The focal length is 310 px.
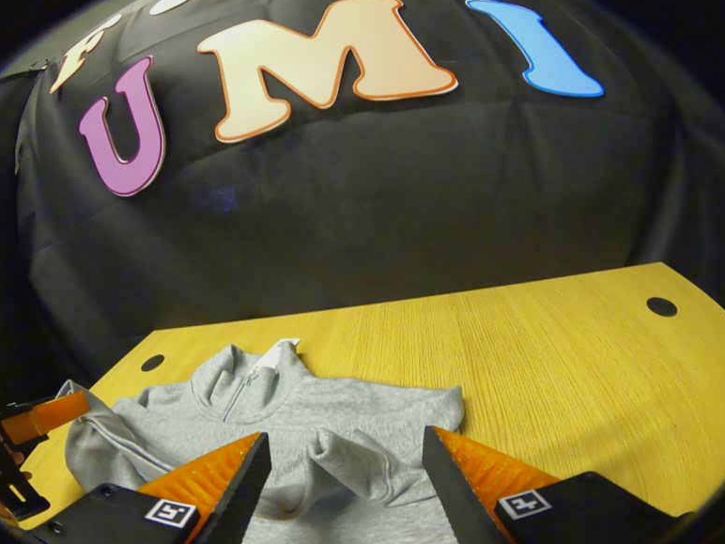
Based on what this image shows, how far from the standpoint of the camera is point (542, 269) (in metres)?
0.469

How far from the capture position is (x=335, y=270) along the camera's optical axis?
1.656ft

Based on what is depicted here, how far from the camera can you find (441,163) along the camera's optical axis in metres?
0.409

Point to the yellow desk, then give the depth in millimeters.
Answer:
(590, 372), 249 millimeters

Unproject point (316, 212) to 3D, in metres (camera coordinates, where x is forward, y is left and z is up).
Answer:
(0.459, 0.070, 0.106)

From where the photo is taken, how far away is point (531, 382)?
268 millimetres

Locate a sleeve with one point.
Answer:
[355,457]

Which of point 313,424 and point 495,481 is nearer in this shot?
point 495,481

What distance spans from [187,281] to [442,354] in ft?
1.653

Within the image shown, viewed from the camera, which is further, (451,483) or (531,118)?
(531,118)

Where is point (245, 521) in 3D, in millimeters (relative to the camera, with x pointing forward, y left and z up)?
(69, 44, -107)

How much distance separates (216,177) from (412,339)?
1.391 ft

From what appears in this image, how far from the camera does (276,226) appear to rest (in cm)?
47.5

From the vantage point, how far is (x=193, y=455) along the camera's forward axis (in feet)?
0.721

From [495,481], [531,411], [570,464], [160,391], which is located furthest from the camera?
[160,391]

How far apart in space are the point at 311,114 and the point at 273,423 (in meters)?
0.460

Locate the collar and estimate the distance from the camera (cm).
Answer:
(242, 386), 33.1 cm

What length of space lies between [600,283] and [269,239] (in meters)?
0.595

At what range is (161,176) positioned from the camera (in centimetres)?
43.5

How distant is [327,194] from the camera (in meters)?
0.445

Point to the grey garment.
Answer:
(316, 457)
